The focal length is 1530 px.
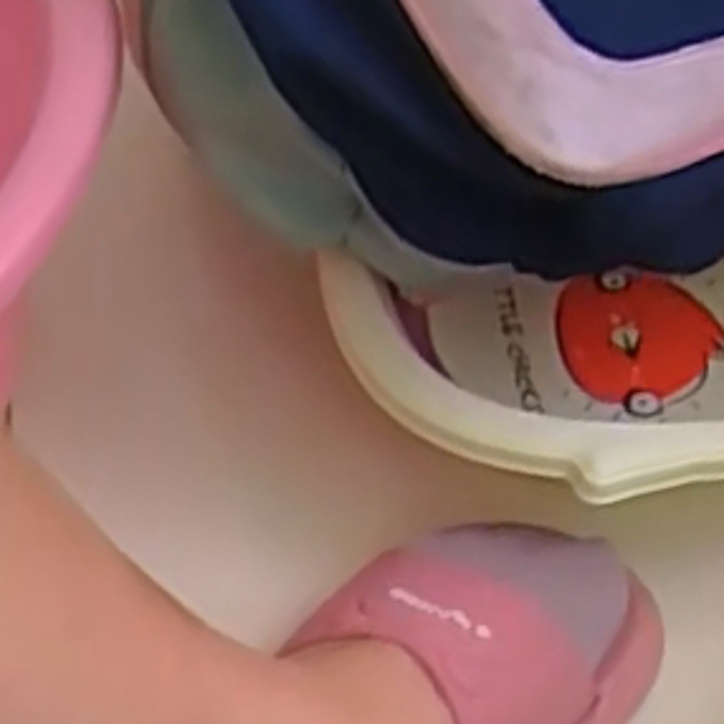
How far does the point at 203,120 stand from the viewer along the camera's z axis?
23.71 inches

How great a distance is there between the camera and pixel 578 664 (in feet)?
1.78

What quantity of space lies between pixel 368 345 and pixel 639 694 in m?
0.16

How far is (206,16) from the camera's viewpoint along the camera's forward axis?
23.70 inches

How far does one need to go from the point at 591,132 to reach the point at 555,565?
17.5 cm

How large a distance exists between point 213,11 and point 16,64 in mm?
113

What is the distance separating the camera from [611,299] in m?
0.69

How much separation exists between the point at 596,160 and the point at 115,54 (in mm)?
186

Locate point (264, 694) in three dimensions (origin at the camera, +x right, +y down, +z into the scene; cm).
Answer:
(-2.9, 10.0, 45.6)

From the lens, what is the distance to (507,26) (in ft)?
1.56

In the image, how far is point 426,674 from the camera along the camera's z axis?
1.623 feet

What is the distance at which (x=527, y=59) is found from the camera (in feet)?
1.55

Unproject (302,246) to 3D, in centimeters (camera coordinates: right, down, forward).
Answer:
(-2.3, -4.5, 59.7)

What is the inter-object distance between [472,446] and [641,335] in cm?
15.8

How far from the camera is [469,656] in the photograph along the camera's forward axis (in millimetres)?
506

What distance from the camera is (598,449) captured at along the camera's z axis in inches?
20.85

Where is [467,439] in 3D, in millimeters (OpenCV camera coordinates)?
(38, 28, 548)
